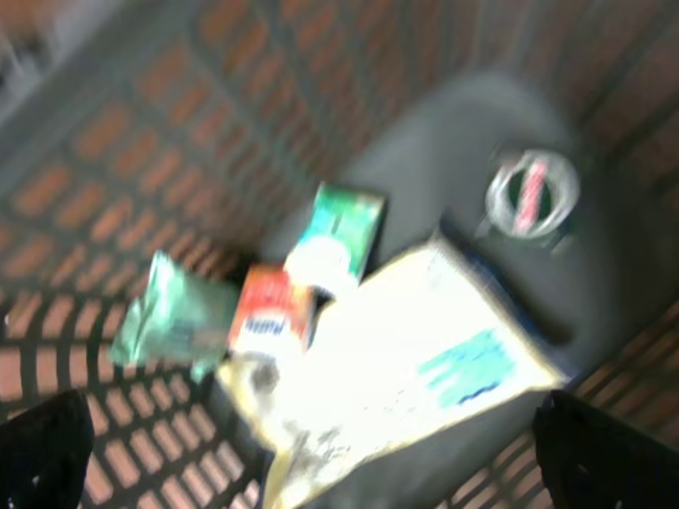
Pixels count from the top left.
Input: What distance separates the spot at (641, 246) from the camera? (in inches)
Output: 13.3 in
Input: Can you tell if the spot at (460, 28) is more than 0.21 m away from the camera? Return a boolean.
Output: true
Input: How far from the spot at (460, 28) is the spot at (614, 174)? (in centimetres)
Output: 15.3 cm
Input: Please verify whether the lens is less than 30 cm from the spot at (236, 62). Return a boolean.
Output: true
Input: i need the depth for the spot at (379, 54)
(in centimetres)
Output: 28.4 cm
